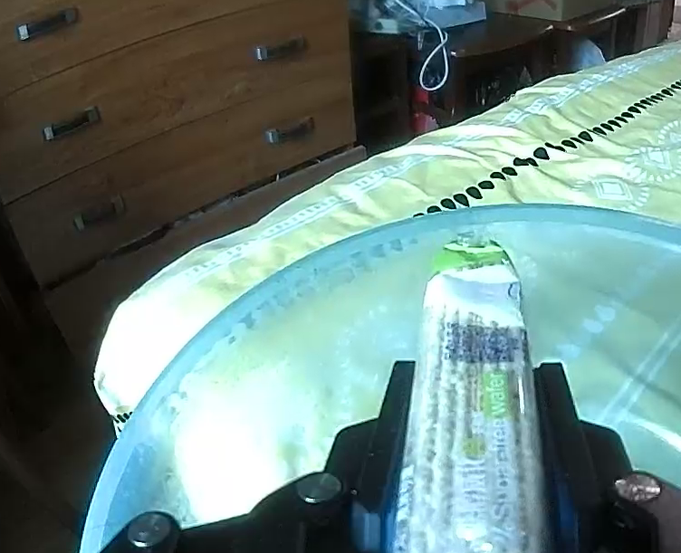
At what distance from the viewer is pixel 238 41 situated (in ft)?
3.082

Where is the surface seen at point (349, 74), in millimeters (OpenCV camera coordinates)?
(6, -424, 1125)

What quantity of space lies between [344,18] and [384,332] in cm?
96.9

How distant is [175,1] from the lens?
2.737ft

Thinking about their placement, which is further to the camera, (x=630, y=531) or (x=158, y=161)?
(x=158, y=161)

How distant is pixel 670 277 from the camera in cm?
23.8

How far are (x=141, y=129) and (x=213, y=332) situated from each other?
0.798 metres

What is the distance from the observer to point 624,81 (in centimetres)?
68.3

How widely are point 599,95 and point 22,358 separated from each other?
3.570ft

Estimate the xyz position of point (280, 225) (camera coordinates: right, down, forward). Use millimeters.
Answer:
(-54, -44, 493)

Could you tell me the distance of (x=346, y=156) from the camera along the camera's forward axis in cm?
121.9

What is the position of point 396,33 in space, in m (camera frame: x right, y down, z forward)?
(0.108, -0.546, 1.171)

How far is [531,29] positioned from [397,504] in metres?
1.494

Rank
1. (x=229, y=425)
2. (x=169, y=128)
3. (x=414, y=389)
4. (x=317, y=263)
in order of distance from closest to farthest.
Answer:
(x=414, y=389) < (x=229, y=425) < (x=317, y=263) < (x=169, y=128)

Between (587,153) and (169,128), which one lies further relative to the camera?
(169,128)

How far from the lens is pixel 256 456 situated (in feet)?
0.718

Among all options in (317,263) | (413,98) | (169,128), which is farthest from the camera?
(413,98)

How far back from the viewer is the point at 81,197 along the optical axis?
0.899 metres

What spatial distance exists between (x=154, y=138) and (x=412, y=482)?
96.1 cm

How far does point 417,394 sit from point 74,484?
3.031ft

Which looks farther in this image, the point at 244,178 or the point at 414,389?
the point at 244,178

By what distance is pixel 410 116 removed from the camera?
135.0 cm

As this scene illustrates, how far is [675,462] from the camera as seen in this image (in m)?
0.266
